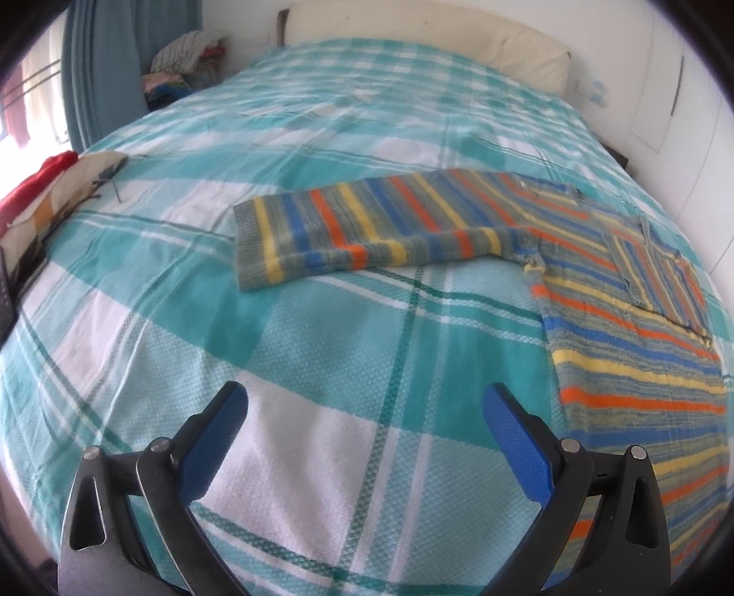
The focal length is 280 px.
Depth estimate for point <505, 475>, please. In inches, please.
Depth: 4.3 inches.
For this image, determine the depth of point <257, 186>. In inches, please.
I'd estimate 9.7 inches.
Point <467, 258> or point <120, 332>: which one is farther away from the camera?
point <467, 258>
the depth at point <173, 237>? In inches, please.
Maybe 7.9 inches.
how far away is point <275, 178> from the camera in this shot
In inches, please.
Somewhere near 10.1 inches.
